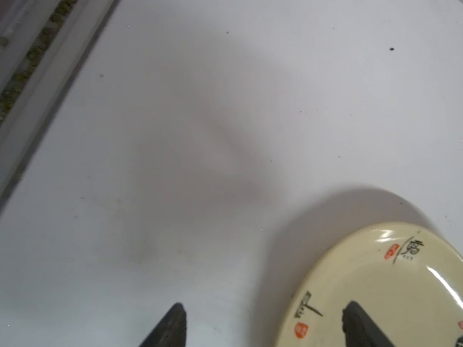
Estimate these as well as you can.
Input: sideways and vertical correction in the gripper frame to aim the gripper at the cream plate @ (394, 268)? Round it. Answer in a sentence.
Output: Move the gripper 8 cm to the right and 3 cm down.
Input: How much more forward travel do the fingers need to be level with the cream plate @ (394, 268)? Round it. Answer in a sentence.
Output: In the pointing direction, the distance still to close between the jaws and the cream plate @ (394, 268) is 5 cm.
